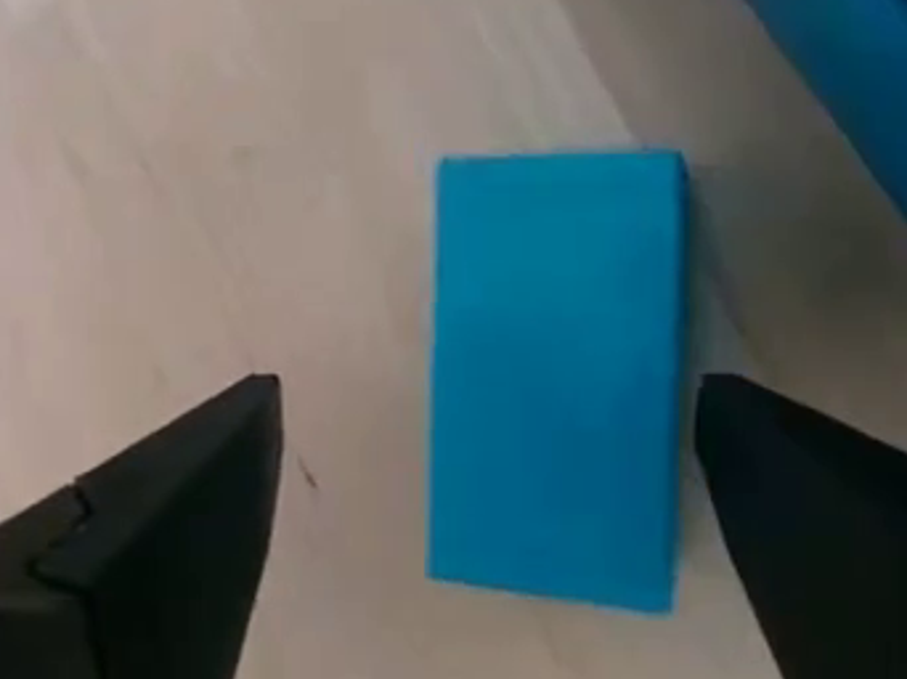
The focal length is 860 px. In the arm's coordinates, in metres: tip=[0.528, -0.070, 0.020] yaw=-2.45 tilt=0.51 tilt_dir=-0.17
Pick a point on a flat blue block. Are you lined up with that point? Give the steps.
Flat blue block: pixel (558, 377)
Spot straight below the gripper: (517, 403)
Offset right in the image ≈ 0.005 m
Offset up in the image ≈ 0.003 m
Image right, in the arm's axes = (cos(yaw), sin(yaw)) = (cos(-2.45), sin(-2.45)) = (-0.770, -0.638)
Image up, in the arm's axes = (-sin(yaw), cos(yaw)) = (0.638, -0.770)
Move = offset right × image right + offset up × image up = 0.005 × (-0.770, -0.638) + 0.003 × (0.638, -0.770) = (-0.002, -0.005) m
Goal = tip + move = (0.528, -0.070) + (-0.002, -0.005) = (0.526, -0.075) m
Length of the move = √((-0.002)² + (-0.005)²) = 0.005 m
Lined up (within 0.02 m)? 0.005 < 0.02, so yes
